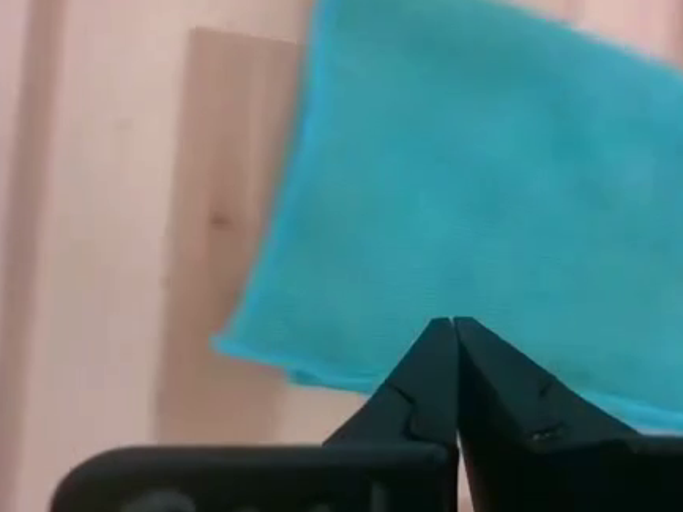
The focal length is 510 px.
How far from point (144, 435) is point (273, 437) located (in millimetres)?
39

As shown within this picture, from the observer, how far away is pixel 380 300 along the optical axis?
171 mm

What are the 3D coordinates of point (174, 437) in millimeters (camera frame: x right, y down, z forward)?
(-51, 56, 166)

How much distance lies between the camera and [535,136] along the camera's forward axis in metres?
0.176

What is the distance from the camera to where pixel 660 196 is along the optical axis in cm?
18.4

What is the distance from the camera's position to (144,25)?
15.9 centimetres

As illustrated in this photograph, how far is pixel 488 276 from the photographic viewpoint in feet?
0.577

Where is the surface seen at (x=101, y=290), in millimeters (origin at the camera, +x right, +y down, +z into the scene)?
(-71, 10, 161)

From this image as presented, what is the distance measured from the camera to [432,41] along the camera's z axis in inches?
6.68

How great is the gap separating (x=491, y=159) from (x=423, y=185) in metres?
0.026

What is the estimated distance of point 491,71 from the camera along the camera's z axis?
0.173 metres

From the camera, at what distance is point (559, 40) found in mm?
175

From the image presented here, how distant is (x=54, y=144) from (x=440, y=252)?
122 mm

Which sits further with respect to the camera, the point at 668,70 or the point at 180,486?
the point at 668,70

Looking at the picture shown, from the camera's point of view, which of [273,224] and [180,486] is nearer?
[180,486]

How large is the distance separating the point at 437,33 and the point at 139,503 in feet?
0.551

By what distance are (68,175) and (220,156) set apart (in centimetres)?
4.3

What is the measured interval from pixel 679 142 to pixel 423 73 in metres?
0.106

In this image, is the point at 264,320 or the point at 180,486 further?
the point at 264,320

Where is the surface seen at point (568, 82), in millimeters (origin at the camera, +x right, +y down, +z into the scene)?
(82, -63, 176)

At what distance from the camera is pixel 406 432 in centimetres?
6.0
